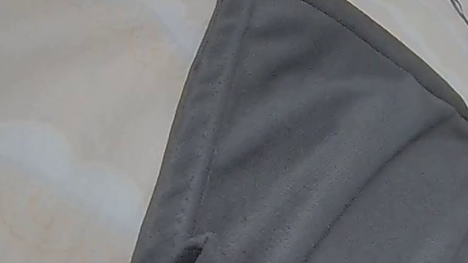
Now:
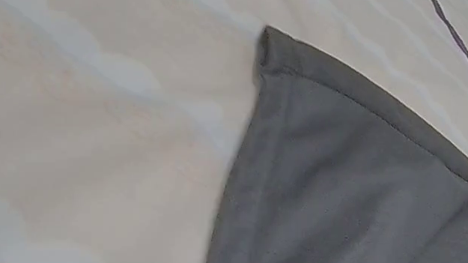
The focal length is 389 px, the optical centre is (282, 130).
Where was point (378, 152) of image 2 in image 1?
[346, 60]
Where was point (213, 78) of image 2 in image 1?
out of view
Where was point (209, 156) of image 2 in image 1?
[172, 50]
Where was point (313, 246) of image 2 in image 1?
[278, 137]
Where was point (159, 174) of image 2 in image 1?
[122, 64]
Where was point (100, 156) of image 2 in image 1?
[65, 46]
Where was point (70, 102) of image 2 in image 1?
out of view
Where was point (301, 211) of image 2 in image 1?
[266, 105]
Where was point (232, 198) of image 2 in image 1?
[195, 88]
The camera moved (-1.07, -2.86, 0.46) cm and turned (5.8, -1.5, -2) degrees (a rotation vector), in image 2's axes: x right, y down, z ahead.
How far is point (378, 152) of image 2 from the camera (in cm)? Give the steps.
Same point in image 1: (346, 60)
Lens distortion: small
With the camera's turn undone = (346, 60) rotated by (-5.8, 1.5, 2) degrees = (357, 102)
Parallax in y = 102 - 152 = -50 px
Pixels from centre = 102 - 130 = -28 px
Depth = (focal length · move down - pixels from centre · move ahead) / parallax = (389 · (-2.86) - (-28) · 0.46) / (-50) = (-1112.54 - (-12.88)) / (-50) = -1099.66 / (-50) = 22.0 cm
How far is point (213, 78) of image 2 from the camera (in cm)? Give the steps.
Same point in image 1: out of view, so can't triangulate
Estimated depth ≈ 17.3 cm
